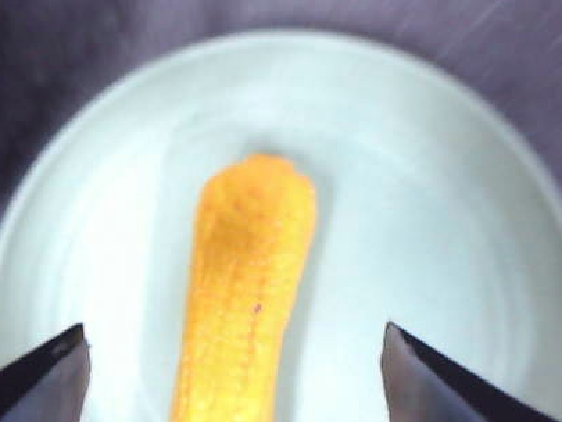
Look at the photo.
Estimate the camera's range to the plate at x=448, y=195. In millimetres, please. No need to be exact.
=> 234 millimetres
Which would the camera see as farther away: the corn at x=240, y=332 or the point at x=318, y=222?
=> The point at x=318, y=222
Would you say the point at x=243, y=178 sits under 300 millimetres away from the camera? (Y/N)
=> Y
